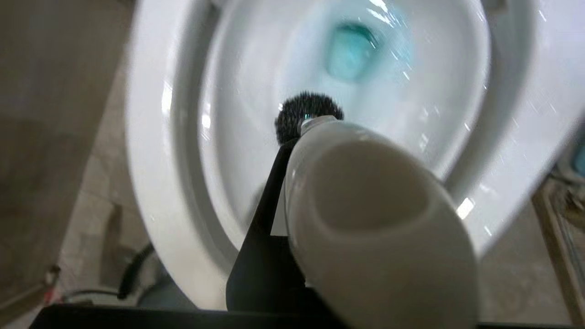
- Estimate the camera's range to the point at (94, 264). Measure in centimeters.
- 74.2 centimeters or so.
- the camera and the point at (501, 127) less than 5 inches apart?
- No.
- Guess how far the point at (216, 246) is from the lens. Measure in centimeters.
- The camera is 29.1 centimeters from the point at (216, 246).
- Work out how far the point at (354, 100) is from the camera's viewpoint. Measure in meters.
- Depth: 0.411 meters.
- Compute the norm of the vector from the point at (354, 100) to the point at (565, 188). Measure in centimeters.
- Roughly 48.8 centimeters in a straight line.
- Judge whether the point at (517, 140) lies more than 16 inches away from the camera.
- No.
